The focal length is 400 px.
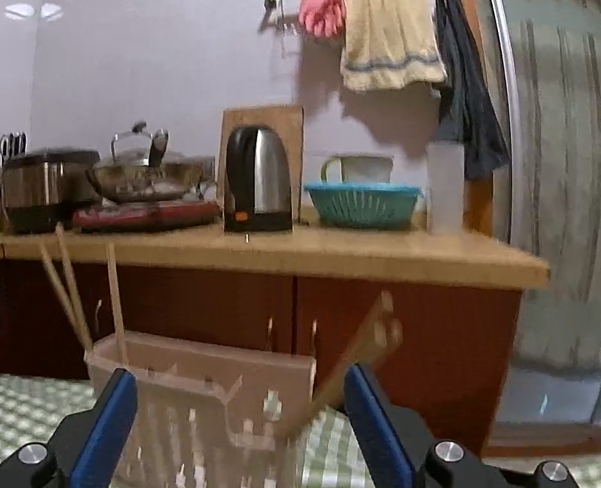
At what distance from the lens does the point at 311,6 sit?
0.975 metres

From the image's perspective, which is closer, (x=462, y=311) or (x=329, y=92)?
(x=462, y=311)

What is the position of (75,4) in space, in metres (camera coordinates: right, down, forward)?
(-0.913, -1.077, 1.261)

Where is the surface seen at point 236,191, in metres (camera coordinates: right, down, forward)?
(-0.127, -0.107, 0.781)

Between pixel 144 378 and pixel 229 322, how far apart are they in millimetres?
399

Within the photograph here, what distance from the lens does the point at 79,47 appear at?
1275mm

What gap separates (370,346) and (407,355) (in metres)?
0.464

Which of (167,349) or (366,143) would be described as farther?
(366,143)

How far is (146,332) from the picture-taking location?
0.694 m

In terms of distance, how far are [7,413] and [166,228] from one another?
532 millimetres

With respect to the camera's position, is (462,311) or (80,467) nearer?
(80,467)

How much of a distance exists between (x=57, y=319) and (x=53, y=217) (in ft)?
1.015

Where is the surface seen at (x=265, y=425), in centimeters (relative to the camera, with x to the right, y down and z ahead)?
(-2.6, 15.2, 30.4)

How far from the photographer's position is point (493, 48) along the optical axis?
1.087 m

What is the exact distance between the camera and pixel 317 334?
24.61 inches

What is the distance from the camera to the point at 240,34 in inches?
45.39

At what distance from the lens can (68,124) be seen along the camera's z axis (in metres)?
1.320

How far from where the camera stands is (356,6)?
978mm

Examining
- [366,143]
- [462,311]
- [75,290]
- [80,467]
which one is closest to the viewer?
[80,467]

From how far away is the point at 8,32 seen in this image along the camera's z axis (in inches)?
45.59

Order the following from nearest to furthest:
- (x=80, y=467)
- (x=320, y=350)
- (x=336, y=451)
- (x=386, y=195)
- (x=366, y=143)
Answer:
1. (x=80, y=467)
2. (x=336, y=451)
3. (x=320, y=350)
4. (x=386, y=195)
5. (x=366, y=143)

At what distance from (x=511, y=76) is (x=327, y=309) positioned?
3.404ft

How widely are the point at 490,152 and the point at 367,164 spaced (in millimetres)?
368
